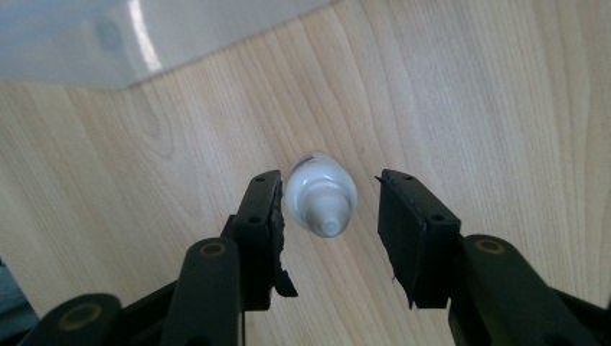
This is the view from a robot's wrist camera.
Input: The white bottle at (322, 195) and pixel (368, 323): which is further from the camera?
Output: pixel (368, 323)
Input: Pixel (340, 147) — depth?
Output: roughly 0.178 metres
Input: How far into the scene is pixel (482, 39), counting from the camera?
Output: roughly 0.170 metres
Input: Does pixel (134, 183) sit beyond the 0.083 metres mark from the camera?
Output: yes
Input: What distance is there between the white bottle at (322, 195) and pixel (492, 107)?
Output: roughly 0.137 metres
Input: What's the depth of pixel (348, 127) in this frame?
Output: roughly 0.176 metres
